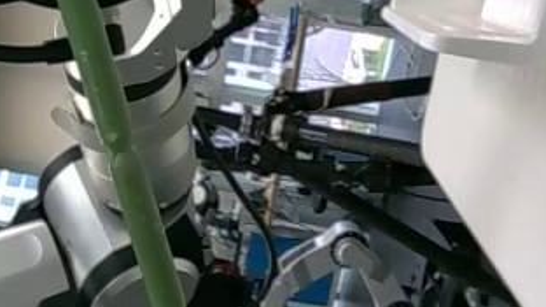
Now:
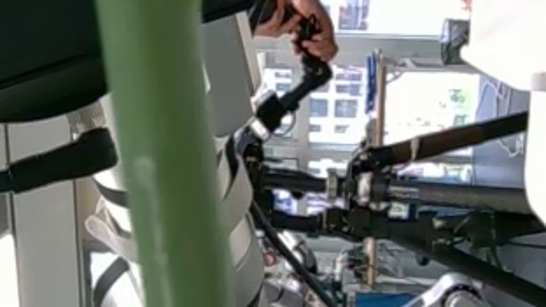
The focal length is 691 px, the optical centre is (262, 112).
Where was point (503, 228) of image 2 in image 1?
[397, 179]
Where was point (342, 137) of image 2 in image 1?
[256, 83]
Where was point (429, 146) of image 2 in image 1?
[341, 96]
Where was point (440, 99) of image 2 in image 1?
[355, 58]
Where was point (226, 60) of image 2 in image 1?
out of view
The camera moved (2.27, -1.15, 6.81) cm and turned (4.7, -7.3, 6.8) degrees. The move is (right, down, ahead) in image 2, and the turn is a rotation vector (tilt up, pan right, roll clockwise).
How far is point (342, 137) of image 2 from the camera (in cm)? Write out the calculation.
Match in image 1: (256, 83)
Lens distortion: small
Without the rotation = (256, 83) rotated by (-4.7, 7.3, -6.8) degrees = (344, 135)
Shift in x = 344 − 342 = 2 px, too small to triangulate
Depth ≈ 495.0 cm
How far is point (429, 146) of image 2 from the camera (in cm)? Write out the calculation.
Match in image 1: (341, 96)
Lens distortion: small
Without the rotation = (341, 96) rotated by (-4.7, 7.3, -6.8) degrees = (433, 138)
Shift in y = 138 − 146 = -8 px, too small to triangulate
Depth ≈ 132.8 cm
